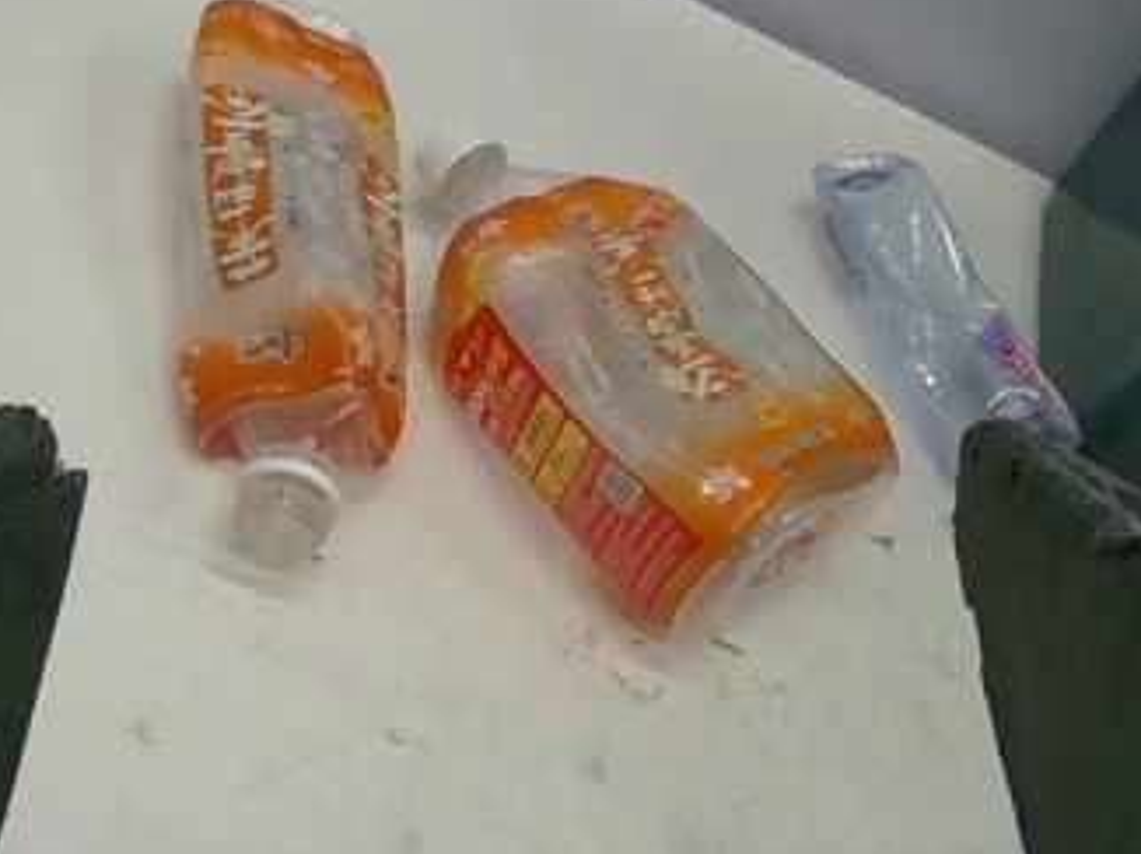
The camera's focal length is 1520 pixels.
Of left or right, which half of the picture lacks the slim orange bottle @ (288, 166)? Right
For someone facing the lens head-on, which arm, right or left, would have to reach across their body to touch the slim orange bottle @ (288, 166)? Left
